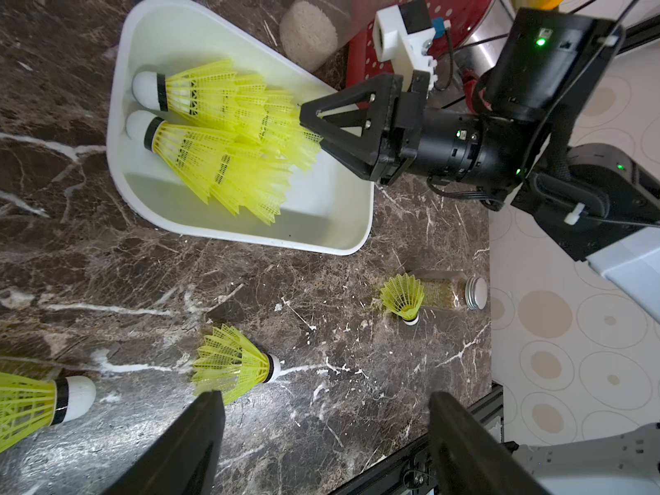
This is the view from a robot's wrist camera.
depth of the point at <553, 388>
About 654 mm

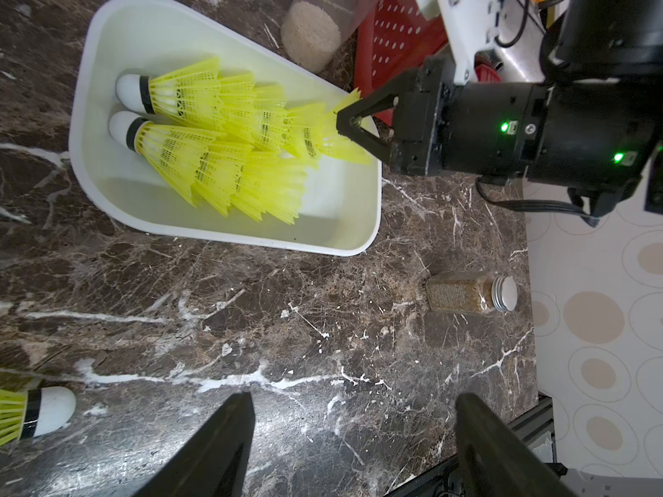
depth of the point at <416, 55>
About 296 mm

